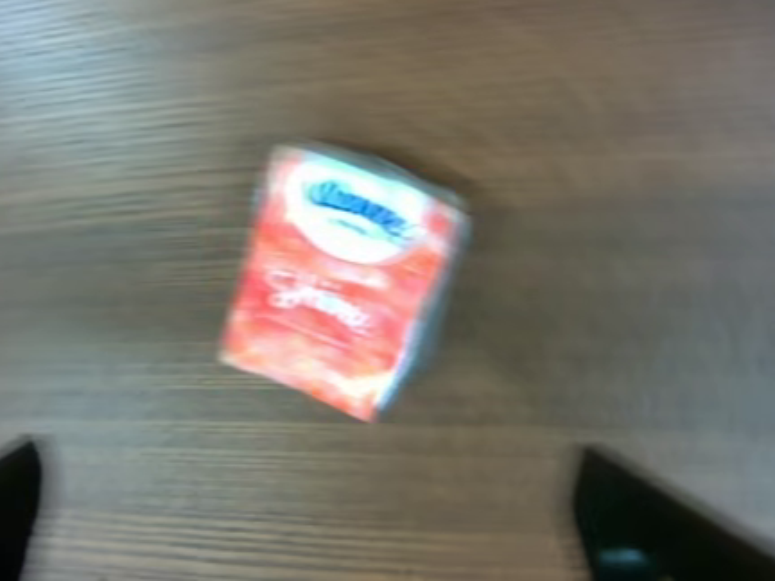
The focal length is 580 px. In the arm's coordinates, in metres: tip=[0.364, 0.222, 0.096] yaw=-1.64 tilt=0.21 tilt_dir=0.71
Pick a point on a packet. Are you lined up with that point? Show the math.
Packet: pixel (357, 239)
Spot straight below the gripper: (350, 296)
Gap right in the picture ≈ 0.002 m
Gap up in the picture ≈ 0.017 m
Picture right, in the arm's axes = (cos(yaw), sin(yaw)) = (cos(-1.64), sin(-1.64)) = (-0.069, -0.998)
Picture up, in the arm's axes = (-sin(yaw), cos(yaw)) = (0.998, -0.069)
Move = gap right × picture right + gap up × picture up = 0.002 × (-0.069, -0.998) + 0.017 × (0.998, -0.069) = (0.017, -0.003) m
Goal = tip + move = (0.364, 0.222) + (0.017, -0.003) = (0.381, 0.219) m
Distance to move = √(0.017² + (-0.003)²) = 0.017 m
Lined up (within 0.02 m)? 0.017 < 0.02, so yes
